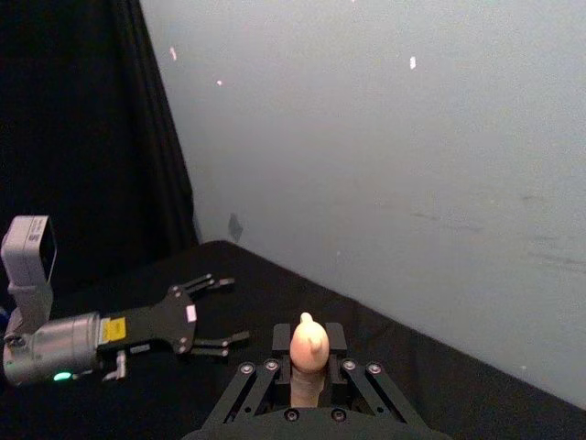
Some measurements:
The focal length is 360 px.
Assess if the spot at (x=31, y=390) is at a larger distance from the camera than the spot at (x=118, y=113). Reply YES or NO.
NO
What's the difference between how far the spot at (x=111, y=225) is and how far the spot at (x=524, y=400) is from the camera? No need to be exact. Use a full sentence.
The spot at (x=111, y=225) sits deeper in the scene than the spot at (x=524, y=400), by 542 millimeters.
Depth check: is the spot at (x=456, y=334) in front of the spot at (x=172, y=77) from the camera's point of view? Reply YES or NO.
YES
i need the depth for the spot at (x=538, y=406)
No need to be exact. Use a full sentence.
The range from the camera to the spot at (x=538, y=406) is 380 millimeters.
